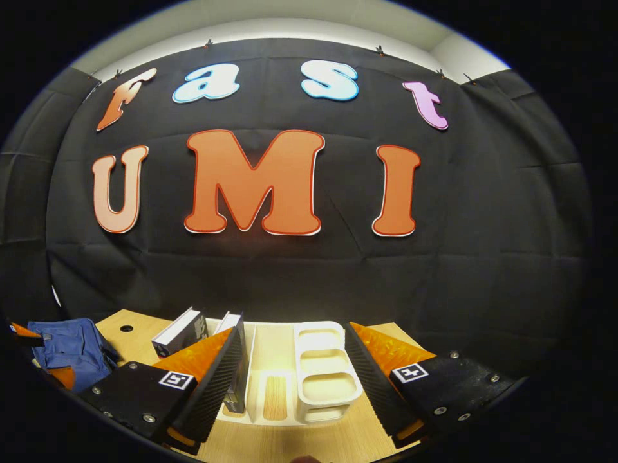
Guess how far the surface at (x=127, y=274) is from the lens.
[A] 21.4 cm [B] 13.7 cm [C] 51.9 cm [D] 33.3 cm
C
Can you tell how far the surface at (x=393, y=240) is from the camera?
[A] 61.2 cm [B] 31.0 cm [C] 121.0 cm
A
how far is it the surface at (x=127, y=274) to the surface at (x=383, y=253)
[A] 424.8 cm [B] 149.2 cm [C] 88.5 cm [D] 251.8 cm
C
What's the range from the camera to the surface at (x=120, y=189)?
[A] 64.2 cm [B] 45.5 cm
B
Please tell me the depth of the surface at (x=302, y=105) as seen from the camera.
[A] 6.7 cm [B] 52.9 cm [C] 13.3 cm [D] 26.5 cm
B
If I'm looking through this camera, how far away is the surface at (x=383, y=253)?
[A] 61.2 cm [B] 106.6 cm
A
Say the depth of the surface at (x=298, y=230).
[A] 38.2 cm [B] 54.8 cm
B
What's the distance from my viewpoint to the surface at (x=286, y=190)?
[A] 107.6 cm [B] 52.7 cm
B
